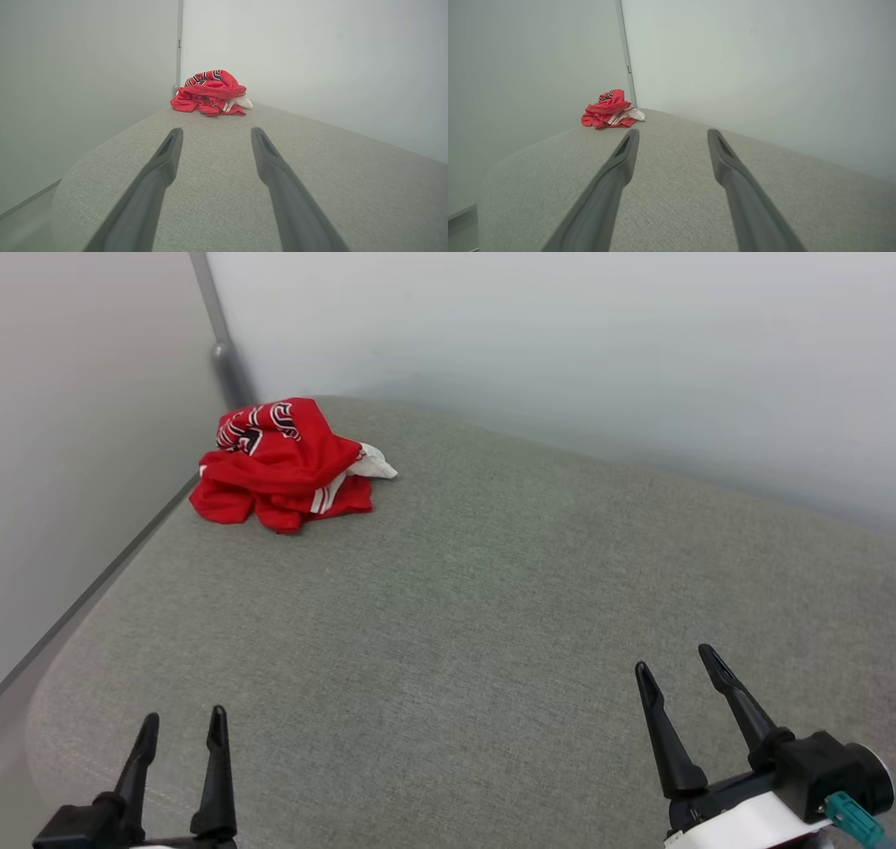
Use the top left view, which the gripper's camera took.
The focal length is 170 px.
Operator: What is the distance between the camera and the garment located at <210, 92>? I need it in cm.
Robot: 40
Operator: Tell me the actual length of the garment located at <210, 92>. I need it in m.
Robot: 0.18
